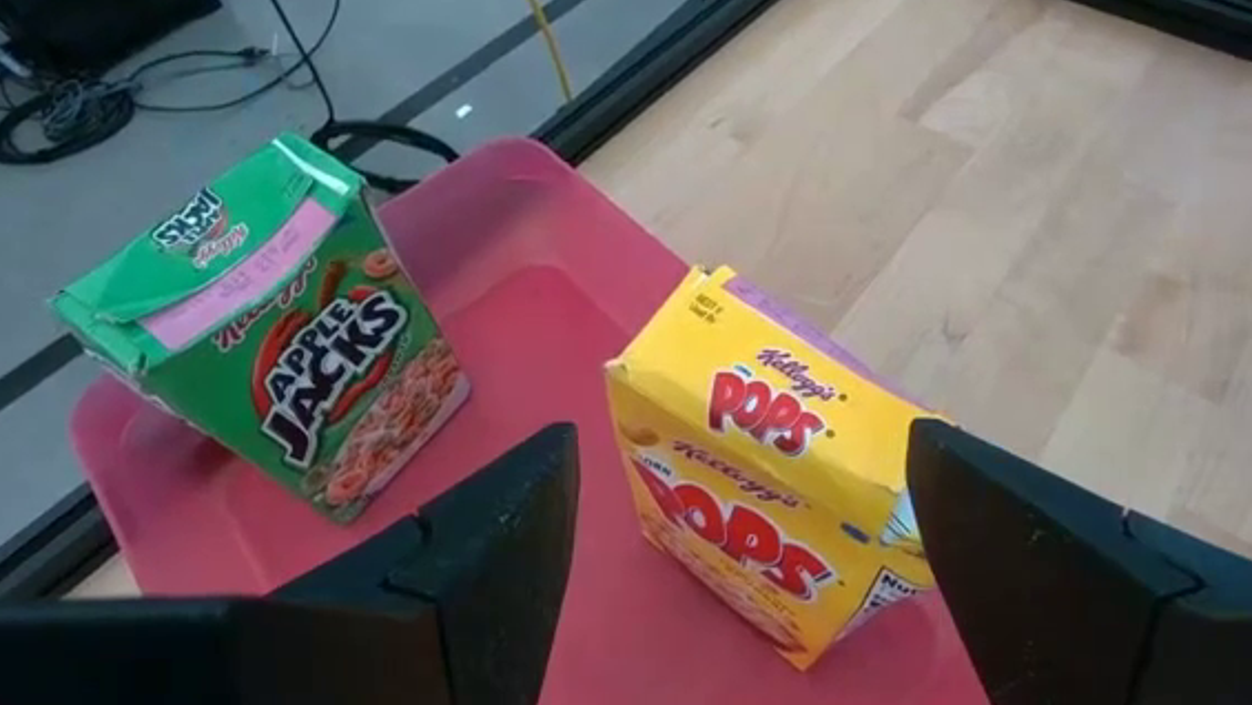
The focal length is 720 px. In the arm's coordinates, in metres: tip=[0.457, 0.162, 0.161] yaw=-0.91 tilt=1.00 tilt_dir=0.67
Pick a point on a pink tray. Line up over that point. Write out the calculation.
Pink tray: pixel (532, 335)
Spot straight below the gripper: (710, 671)
Gap right in the picture ≈ -0.074 m
Gap up in the picture ≈ 0.132 m
Picture right, in the arm's axes = (cos(yaw), sin(yaw)) = (cos(-0.91), sin(-0.91)) = (0.614, -0.790)
Picture up, in the arm's axes = (-sin(yaw), cos(yaw)) = (0.790, 0.614)
Move = gap right * picture right + gap up * picture up = -0.074 * (0.614, -0.790) + 0.132 * (0.790, 0.614) = (0.059, 0.140) m
Goal = tip + move = (0.457, 0.162) + (0.059, 0.140) = (0.516, 0.302) m
Distance to move = sqrt(0.059^2 + 0.140^2) = 0.152 m
Lined up before moving (within 0.02 m)? 0.152 >= 0.02, so no
